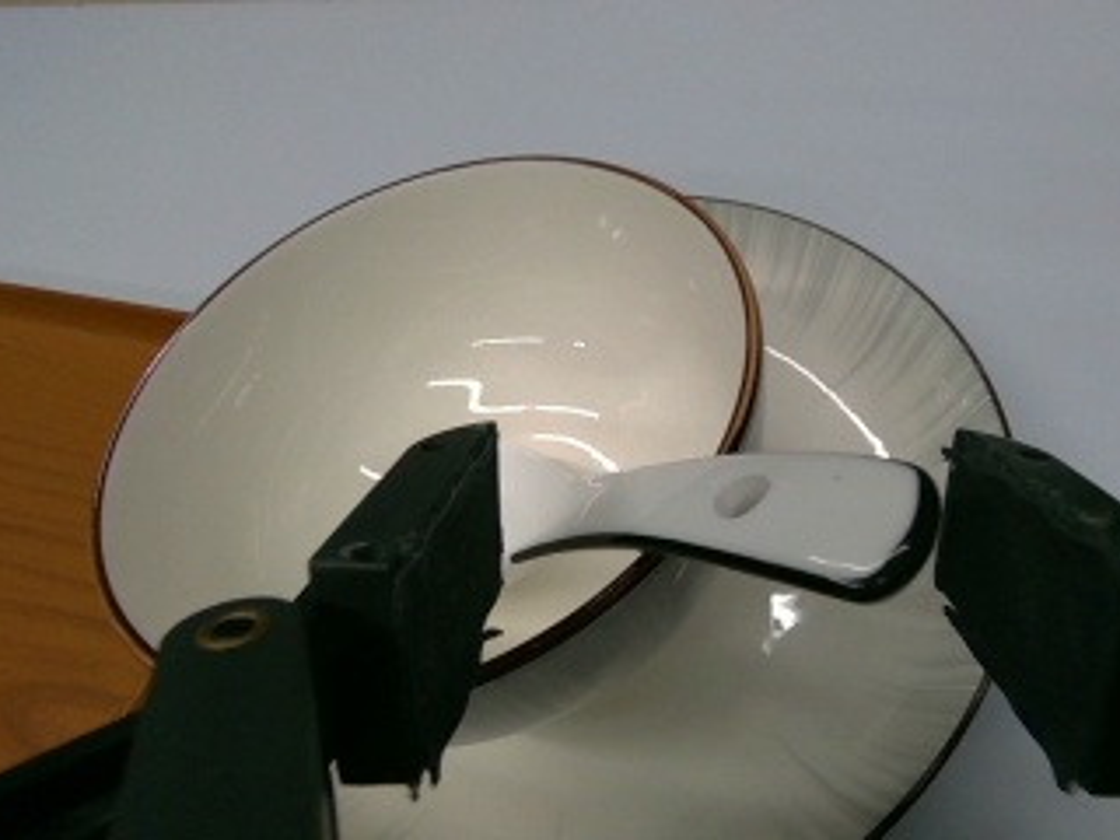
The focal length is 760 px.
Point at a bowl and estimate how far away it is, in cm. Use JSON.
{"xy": [519, 292], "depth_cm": 16.7}
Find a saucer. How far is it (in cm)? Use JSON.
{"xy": [775, 729], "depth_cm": 14.6}
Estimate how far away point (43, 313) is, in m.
0.278
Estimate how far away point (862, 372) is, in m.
0.184
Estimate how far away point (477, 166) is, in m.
0.162
